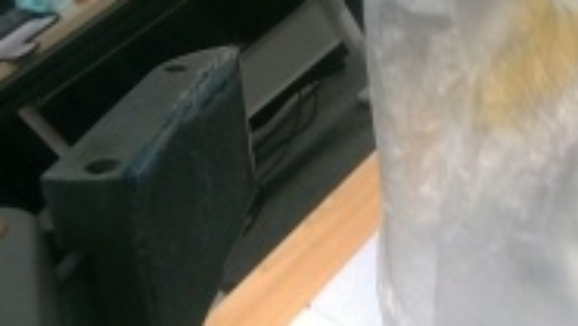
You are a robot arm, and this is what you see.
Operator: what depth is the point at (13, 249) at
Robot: 0.075 m
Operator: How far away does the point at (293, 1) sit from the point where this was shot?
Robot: 1.833 m
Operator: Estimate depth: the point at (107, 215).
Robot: 0.079 m
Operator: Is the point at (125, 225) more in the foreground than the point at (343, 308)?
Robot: Yes
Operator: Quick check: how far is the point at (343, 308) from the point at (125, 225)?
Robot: 0.327 m
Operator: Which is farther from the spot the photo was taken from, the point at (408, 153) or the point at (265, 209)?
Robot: The point at (265, 209)
